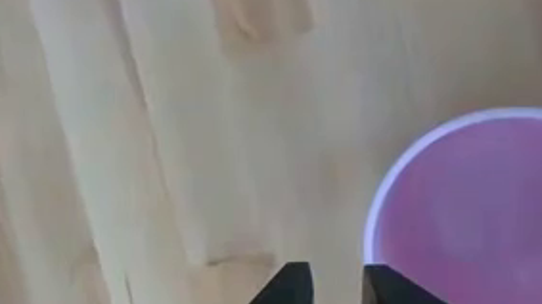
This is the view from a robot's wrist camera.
**nearer the camera? the spot at (301, 14) or the spot at (493, 192)**
The spot at (493, 192).

**is the spot at (10, 207) further away than 60 cm from cam
(yes/no)**
No.

**Can you estimate how far the spot at (493, 192) is from the spot at (301, 14)?**
11.3 cm.

**How far from the camera would you say the spot at (242, 272) is?**
29.4 cm.

**What's the distance to the spot at (39, 153) from the camera position?**
31.9 cm.

**What's the straight distance from the spot at (341, 220) over to the spot at (355, 174)?**
2.2 cm.

**Range to the spot at (341, 220)?**
28.0 cm.

**What distance separates the spot at (355, 174) from the camera?**
27.8 cm.

